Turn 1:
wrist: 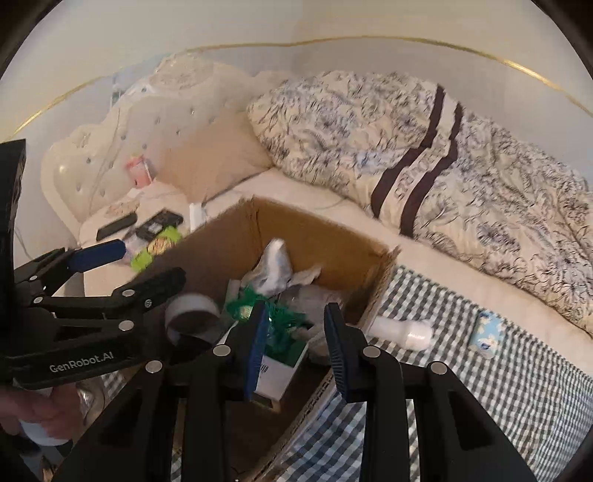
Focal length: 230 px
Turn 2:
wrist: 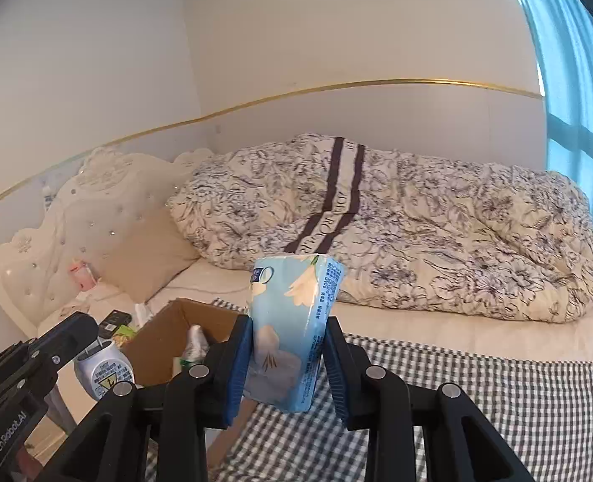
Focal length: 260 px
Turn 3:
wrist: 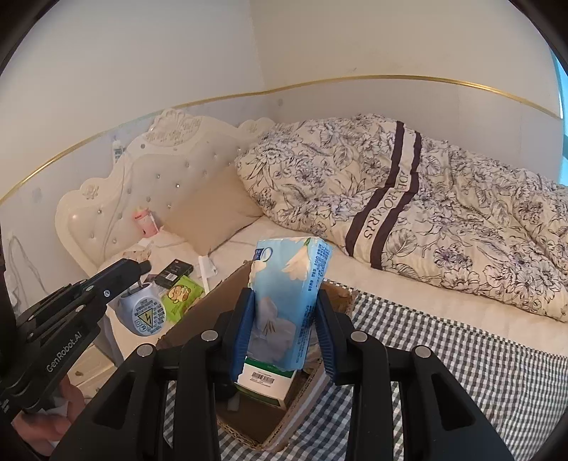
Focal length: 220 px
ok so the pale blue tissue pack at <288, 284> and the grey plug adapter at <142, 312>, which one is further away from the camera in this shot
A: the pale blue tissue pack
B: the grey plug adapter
B

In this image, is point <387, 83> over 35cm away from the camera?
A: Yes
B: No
A

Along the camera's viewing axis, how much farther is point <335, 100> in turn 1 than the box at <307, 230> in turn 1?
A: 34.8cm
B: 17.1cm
A

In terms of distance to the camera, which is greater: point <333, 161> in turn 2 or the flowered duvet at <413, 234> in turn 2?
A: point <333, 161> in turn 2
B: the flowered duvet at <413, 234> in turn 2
A

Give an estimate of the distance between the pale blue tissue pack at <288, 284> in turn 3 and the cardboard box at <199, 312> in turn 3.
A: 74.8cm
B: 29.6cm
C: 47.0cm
B

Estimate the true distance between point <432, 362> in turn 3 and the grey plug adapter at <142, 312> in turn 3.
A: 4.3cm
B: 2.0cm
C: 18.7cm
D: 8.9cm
C

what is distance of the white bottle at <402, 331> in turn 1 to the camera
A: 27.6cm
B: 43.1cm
A

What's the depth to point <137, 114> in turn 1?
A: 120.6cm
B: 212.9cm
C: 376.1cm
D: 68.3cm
D

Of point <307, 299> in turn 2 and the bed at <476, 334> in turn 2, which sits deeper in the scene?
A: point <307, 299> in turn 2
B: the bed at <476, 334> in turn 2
B

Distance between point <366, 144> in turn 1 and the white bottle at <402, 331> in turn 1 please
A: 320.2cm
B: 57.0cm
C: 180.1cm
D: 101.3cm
B

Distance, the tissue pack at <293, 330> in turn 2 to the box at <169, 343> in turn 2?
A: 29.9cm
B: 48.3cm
B

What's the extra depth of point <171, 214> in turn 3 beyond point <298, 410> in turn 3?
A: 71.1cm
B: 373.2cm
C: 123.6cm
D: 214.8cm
A

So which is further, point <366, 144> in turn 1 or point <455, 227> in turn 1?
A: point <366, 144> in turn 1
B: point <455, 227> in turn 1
A

